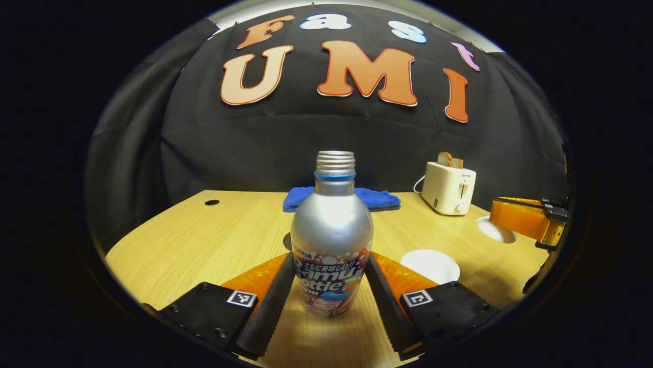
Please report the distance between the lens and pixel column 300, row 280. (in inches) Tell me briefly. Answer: Around 4.5 inches.
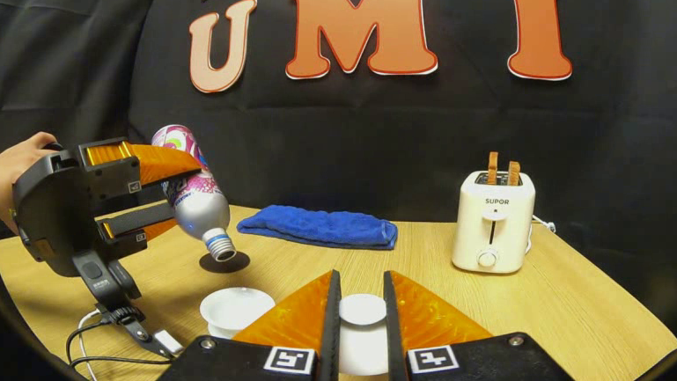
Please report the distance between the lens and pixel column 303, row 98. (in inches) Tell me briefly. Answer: Around 26.7 inches.
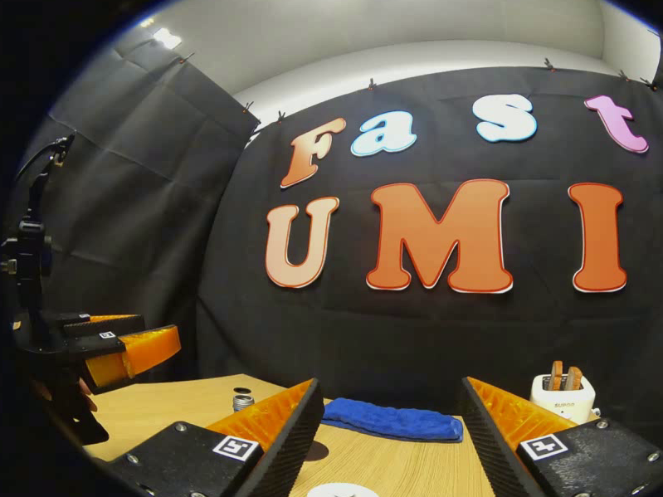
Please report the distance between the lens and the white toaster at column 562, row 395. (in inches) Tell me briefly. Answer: Around 9.6 inches.
